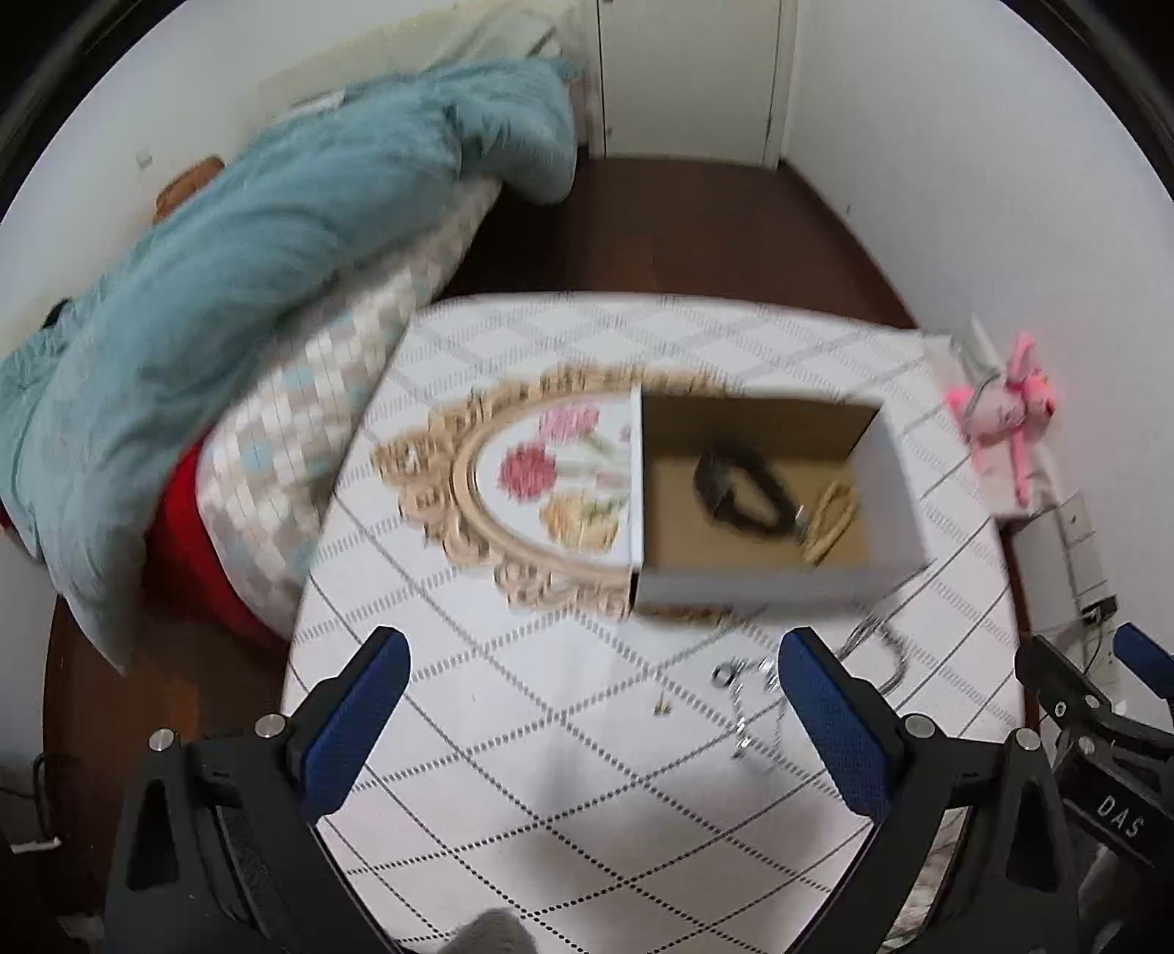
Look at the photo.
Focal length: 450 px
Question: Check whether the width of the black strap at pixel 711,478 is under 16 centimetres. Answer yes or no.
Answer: yes

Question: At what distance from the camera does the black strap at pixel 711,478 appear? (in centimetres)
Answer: Its depth is about 28.2 centimetres.

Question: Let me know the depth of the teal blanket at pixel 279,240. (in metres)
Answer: I'd say 0.302 metres.

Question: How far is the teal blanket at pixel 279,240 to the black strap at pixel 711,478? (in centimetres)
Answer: approx 44.6 centimetres

